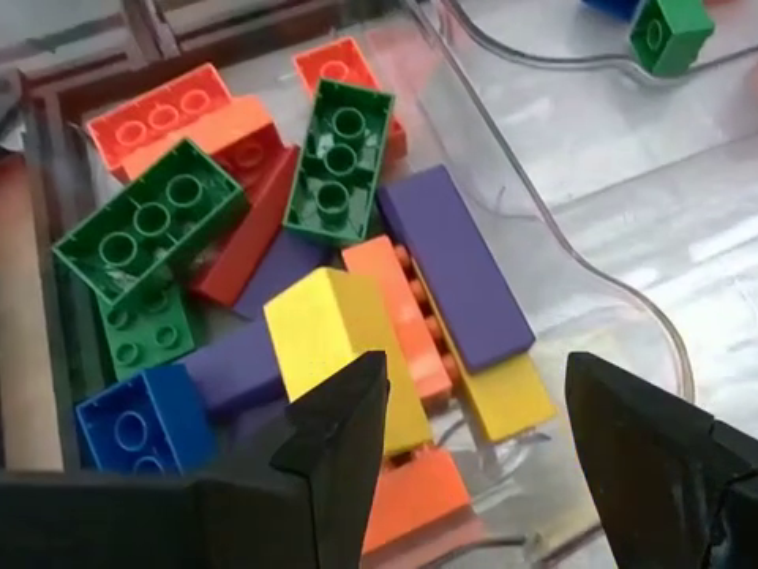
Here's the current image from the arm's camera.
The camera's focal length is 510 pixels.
### Does the small purple plastic brick at 427,214 have a width larger than 60 millimetres? Yes or no?
no

### Looking at the picture, what's the actual width of the long green block at 142,237?
I'd say 37 millimetres.

### What is the depth value of the long green block at 142,237?
Somewhere near 197 millimetres.

